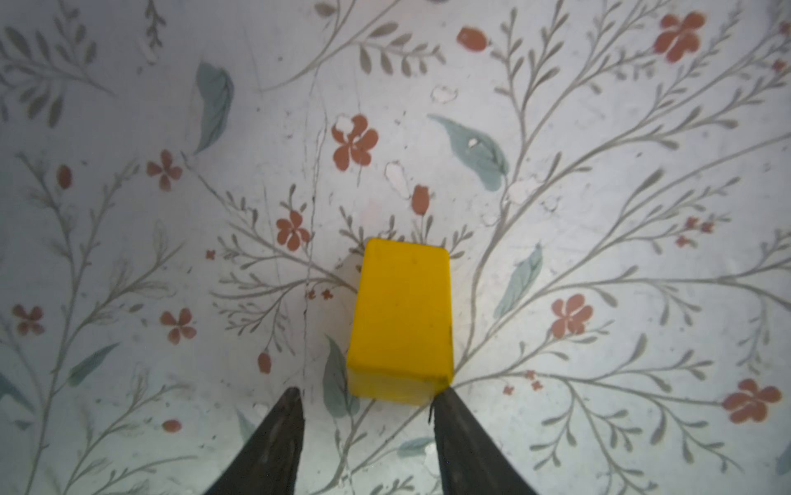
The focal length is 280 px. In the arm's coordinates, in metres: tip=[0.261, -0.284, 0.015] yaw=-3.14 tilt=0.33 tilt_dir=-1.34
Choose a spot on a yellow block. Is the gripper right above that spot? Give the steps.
Yellow block: at (399, 361)
Where the gripper would land: (370, 404)
Gap right in the image: about 0.009 m
Gap up in the image: about 0.023 m
Image right, in the arm's axes = (cos(yaw), sin(yaw)) = (cos(-3.14), sin(-3.14)) = (-1.000, -0.002)
Image up, in the arm's axes = (-sin(yaw), cos(yaw)) = (0.002, -1.000)
Move = gap right * image right + gap up * image up = 0.009 * (-1.000, -0.002) + 0.023 * (0.002, -1.000) = (-0.009, -0.023) m
Target = tip + move = (0.261, -0.284) + (-0.009, -0.023) = (0.252, -0.307) m
Distance to move = sqrt((-0.009)^2 + (-0.023)^2) = 0.025 m
Lined up (within 0.02 m)? 0.025 >= 0.02, so no
